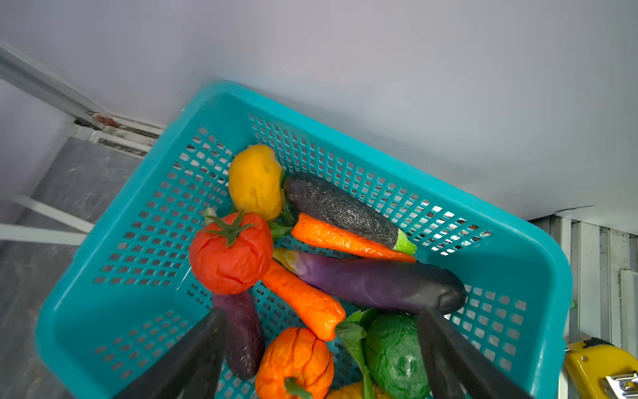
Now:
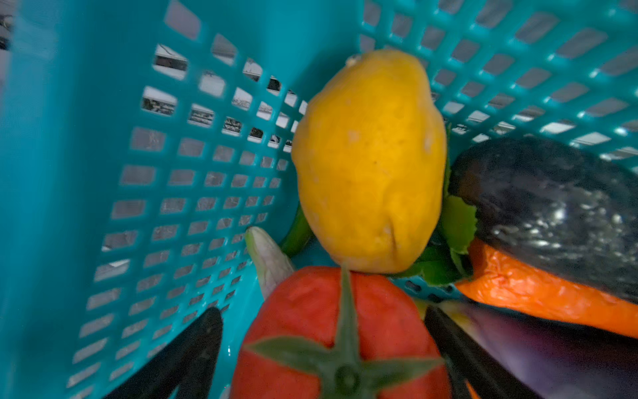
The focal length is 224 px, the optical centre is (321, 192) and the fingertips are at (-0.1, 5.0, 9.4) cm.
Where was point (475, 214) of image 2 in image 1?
[284, 192]
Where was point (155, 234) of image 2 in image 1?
[164, 204]
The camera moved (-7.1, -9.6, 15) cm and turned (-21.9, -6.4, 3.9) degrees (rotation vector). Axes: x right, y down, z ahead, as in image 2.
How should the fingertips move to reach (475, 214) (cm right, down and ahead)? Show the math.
Match in image 1: (284, 192)
Lens distortion: small
Without the rotation = (284, 192) rotated by (21.9, 6.4, -3.9) degrees = (305, 104)
Shift in x = 305 - 475 = -170 px
Pixels from centre = 305 - 321 = -16 px
Depth = (focal length × move right - pixels from centre × move ahead) / shift = (224 × (-7.1) - (-16) × 15) / (-170) = (-1590.4 - (-240)) / (-170) = -1350.4 / (-170) = 7.9 cm
Right of the camera = (x - centre x) × depth / focal length = (475 - 321) × 7.9 / 224 = 5.4 cm
Down from the camera = (y - centre y) × depth / focal length = (214 - 192) × 7.9 / 224 = 0.8 cm
From the fingertips = (right, down, depth) - fingertips = (5.4, 0.8, 7.9) - (-0.1, 5.0, 9.4) = (5.5, -4.2, -1.5) cm
Would closing now pinch that exact spot? no
